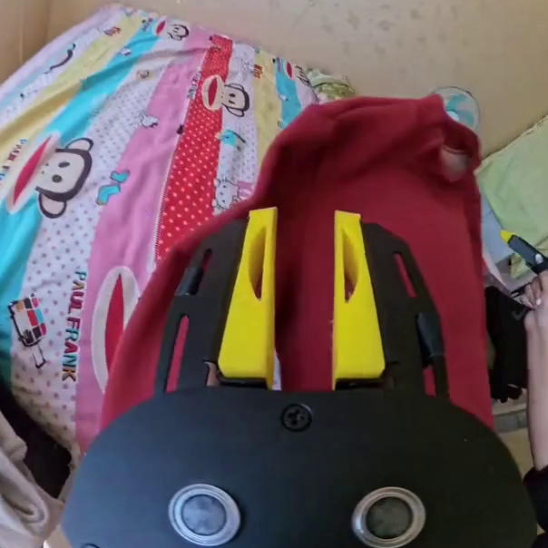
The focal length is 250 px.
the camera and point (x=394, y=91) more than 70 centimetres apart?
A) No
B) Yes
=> B
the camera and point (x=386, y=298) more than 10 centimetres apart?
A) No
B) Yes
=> A
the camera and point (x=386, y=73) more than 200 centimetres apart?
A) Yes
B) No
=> B
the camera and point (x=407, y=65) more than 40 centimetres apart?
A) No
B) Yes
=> B
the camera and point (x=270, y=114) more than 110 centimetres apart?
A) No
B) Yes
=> A
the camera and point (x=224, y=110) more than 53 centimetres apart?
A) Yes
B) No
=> A
